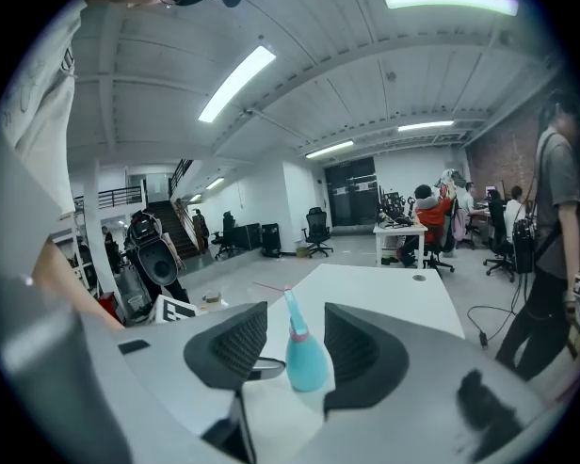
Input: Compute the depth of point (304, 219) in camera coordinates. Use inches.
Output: Maybe 156.2in.
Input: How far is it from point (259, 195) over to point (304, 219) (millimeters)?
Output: I'd say 1480mm.
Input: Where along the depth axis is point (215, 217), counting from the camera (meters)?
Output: It's 5.410m away.
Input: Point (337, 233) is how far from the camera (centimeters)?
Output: Somewhere near 545.5cm.
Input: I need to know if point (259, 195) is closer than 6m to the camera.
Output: yes
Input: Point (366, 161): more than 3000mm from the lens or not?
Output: yes
